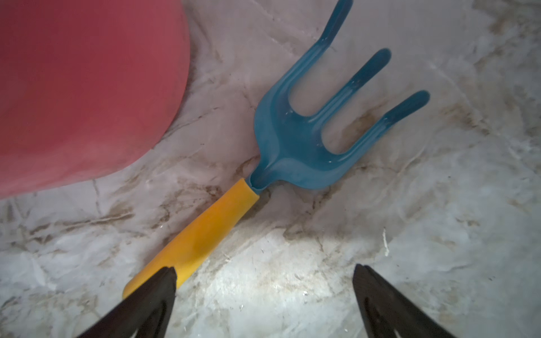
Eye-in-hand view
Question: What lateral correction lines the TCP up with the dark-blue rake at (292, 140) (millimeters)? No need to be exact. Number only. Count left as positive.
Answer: -16

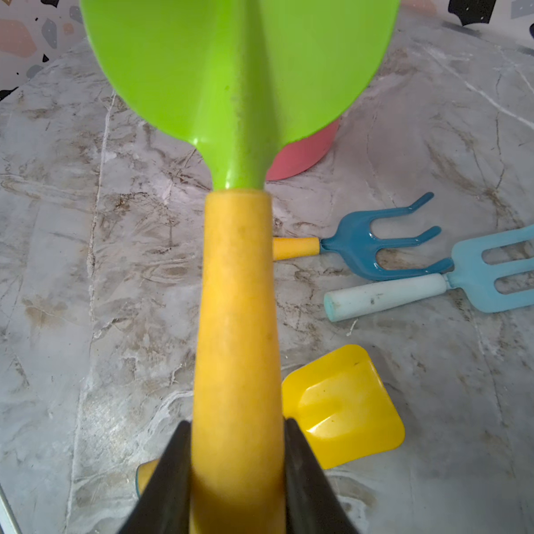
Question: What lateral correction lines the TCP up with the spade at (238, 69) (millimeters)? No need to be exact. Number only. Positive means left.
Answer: 1

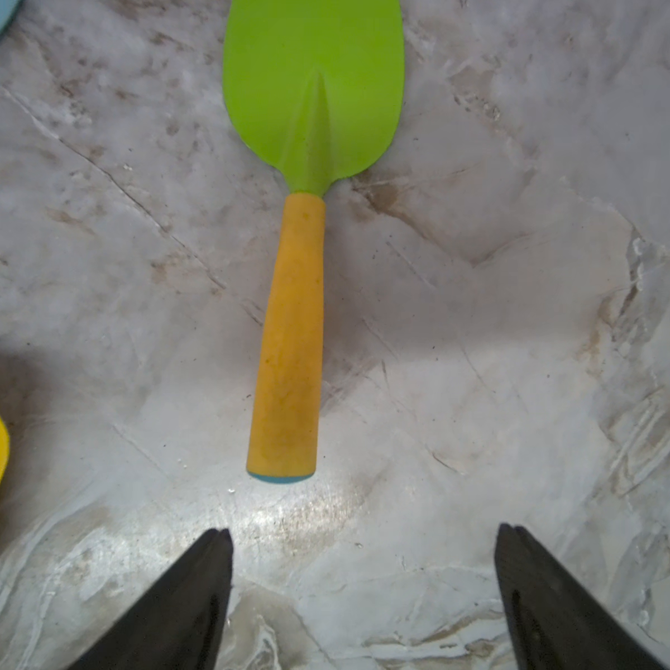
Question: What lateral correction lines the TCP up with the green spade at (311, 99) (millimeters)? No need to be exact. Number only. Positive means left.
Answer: 24

